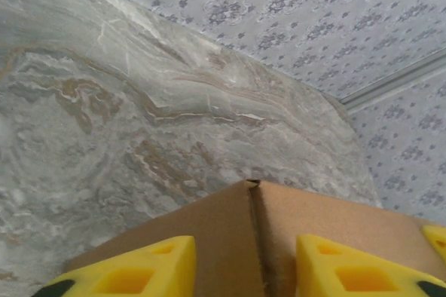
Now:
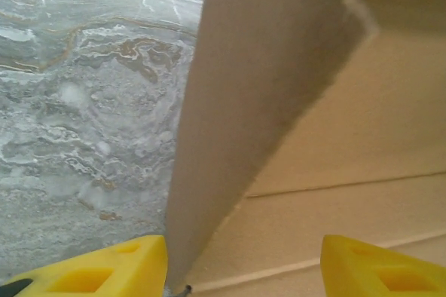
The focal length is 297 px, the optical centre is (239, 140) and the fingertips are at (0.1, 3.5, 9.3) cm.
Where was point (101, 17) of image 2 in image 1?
[50, 43]
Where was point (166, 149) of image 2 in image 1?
[82, 208]
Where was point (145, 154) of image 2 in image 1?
[59, 210]
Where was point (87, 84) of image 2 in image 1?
[17, 119]
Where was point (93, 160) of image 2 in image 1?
[2, 210]
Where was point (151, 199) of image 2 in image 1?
[54, 260]
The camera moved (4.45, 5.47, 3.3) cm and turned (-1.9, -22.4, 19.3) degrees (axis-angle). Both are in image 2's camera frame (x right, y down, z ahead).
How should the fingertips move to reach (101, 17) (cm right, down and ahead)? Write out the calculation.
In image 1: (50, 43)
Lens distortion: small
Corrected for the turn = (50, 43) rotated by (1.9, 22.4, -19.3) degrees = (165, 89)
Shift in y = 89 - 17 = 72 px
Pixels from centre = 89 - 140 = -51 px
Depth = (focal length * move down - pixels from centre * move ahead) / shift = (297 * 5.47 - (-51) * 3.3) / 72 = (1624.59 - (-168.3)) / 72 = 1792.89 / 72 = 24.9 cm
Right of the camera ≈ -11.7 cm
Down from the camera ≈ -10.4 cm
Offset = (right, down, depth) - fingertips = (-11.7, -10.4, 24.9) - (0.1, 3.5, 9.3) = (-11.8, -13.9, 15.6) cm
Between the fingers? no
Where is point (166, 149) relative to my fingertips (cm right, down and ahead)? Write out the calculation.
In image 1: (82, 208)
Lens distortion: small
Corrected for the turn = (82, 208) rotated by (1.9, 22.4, -19.3) degrees = (235, 216)
Shift in x = 235 - 166 = 69 px
Pixels from centre = 235 - 239 = -4 px
Depth = (focal length * move right - pixels from centre * move ahead) / shift = (297 * 4.45 - (-4) * 3.3) / 69 = (1321.65 - (-13.2)) / 69 = 1334.85 / 69 = 19.3 cm
Right of the camera = (x - centre x) * depth / focal length = (166 - 239) * 19.3 / 297 = -4.7 cm
Down from the camera = (y - centre y) * depth / focal length = (149 - 140) * 19.3 / 297 = 0.6 cm
Offset = (right, down, depth) - fingertips = (-4.7, 0.6, 19.3) - (0.1, 3.5, 9.3) = (-4.8, -2.9, 10.0) cm
Between the fingers? no
